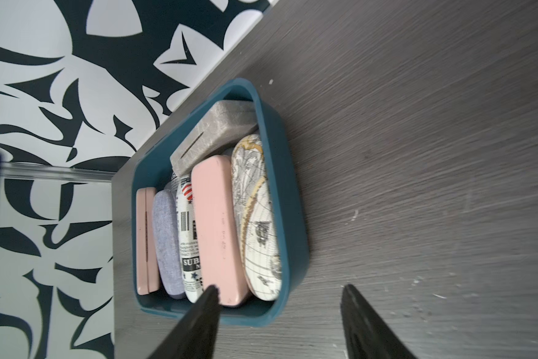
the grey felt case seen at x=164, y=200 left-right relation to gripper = Left
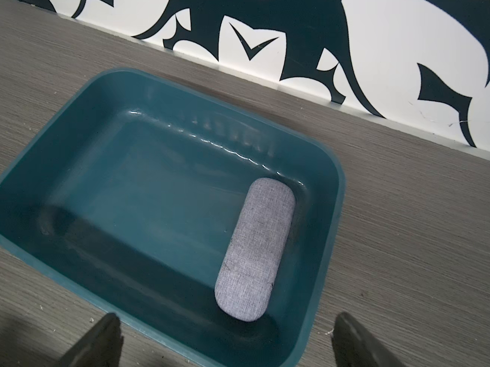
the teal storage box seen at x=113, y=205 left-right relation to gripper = Left
